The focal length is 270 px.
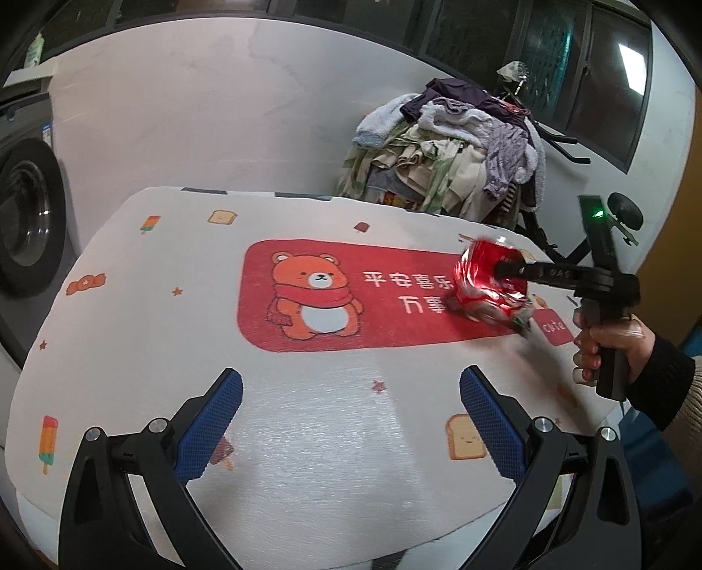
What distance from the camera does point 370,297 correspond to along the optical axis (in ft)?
1.004

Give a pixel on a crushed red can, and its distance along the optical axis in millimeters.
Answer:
(487, 285), 297 millimeters

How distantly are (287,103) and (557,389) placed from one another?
3.768 ft

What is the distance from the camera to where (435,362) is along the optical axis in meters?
0.255

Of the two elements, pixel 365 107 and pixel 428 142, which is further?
pixel 365 107

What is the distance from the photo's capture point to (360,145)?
964 mm

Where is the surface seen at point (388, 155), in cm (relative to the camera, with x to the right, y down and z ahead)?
(14.6, -50.1, 90.2)

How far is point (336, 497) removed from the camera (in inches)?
5.69

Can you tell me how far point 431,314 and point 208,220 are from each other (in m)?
0.335

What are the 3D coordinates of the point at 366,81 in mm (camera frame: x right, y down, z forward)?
(74, -885, 883)

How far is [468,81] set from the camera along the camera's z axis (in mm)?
1138

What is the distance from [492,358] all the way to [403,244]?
8.90 inches

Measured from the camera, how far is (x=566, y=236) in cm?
109.5

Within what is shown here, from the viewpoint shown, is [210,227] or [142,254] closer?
[142,254]

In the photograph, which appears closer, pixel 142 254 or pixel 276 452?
pixel 276 452

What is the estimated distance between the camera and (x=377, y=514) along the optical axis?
139 millimetres

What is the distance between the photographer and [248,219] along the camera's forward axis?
14.87 inches

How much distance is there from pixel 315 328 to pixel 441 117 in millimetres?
870

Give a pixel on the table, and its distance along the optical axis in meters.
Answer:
(131,263), 0.248 meters
